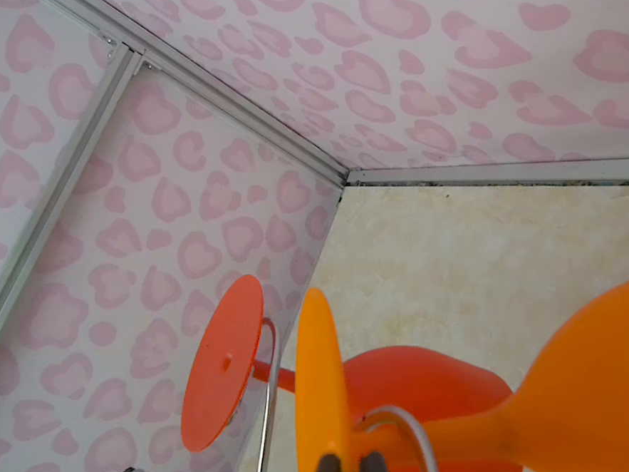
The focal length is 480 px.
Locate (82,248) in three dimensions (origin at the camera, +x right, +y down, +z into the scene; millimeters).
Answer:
(-328, 14, 711)

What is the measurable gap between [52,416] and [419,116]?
0.64 m

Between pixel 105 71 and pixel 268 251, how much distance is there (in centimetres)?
36.7

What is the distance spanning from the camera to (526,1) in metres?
0.34

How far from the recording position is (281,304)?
2.895 ft

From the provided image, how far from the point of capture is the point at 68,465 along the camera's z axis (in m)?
0.73

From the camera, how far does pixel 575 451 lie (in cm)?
12.1

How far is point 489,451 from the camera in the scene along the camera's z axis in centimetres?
12.6

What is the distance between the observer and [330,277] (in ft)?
2.52

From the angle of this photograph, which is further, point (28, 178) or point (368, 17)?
point (28, 178)

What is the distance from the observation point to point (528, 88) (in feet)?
1.43

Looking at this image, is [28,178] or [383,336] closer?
[383,336]

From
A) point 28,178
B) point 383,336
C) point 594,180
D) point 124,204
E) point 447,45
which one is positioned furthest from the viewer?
point 124,204

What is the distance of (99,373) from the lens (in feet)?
2.43

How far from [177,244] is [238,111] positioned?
22.1 centimetres

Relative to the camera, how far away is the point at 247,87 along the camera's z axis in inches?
28.76

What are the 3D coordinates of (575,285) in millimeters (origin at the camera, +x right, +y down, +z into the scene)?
(251, 43, 443)

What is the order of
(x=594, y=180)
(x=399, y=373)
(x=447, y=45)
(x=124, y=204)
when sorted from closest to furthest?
(x=399, y=373) → (x=447, y=45) → (x=594, y=180) → (x=124, y=204)

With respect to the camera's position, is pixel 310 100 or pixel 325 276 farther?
pixel 325 276

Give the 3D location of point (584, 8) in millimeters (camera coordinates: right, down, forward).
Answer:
(197, -154, 326)

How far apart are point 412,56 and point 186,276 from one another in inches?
19.57

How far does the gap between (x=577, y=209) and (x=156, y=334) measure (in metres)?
0.62

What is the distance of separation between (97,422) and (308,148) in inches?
20.29
